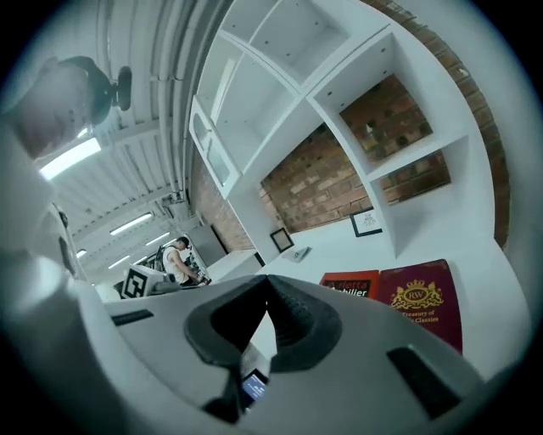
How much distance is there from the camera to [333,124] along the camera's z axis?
0.821 feet

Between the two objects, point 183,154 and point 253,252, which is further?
point 183,154

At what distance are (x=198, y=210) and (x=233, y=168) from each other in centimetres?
315.1

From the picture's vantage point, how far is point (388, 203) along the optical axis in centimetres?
40.4

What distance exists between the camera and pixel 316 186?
2.257 feet

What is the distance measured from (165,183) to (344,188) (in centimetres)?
366.1

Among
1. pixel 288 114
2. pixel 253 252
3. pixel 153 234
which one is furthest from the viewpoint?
pixel 153 234

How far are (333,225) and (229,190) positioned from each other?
596 millimetres

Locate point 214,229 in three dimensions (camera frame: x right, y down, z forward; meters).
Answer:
(-1.273, 0.342, 2.759)

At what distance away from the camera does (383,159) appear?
0.401 metres

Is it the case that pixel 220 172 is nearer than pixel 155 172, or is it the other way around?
pixel 220 172

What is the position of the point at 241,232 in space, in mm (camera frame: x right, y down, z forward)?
(-395, 239, 1704)

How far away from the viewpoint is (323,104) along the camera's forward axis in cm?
27.3

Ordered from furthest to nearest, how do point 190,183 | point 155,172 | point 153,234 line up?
point 153,234 → point 190,183 → point 155,172

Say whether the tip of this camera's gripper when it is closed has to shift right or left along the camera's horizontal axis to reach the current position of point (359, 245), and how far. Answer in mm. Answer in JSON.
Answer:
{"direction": "right", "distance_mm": 368}

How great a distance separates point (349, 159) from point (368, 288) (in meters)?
0.519

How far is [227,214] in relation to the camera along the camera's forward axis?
5.835 ft

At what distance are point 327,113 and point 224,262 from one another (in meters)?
1.974

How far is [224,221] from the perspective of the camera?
6.599 feet

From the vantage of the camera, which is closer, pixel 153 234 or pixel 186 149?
pixel 186 149

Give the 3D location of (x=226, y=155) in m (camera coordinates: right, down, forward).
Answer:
(-0.217, -0.291, 0.578)

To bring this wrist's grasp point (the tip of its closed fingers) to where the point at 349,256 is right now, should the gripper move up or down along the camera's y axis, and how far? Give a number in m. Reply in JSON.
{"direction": "down", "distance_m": 0.107}

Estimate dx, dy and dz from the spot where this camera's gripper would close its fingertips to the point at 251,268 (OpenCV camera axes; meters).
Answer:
(-0.204, 0.548, 1.249)

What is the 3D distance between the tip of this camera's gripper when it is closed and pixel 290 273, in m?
0.530

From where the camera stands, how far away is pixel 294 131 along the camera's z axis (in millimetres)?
420

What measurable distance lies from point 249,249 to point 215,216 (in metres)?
0.936

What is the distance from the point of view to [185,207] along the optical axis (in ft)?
11.689
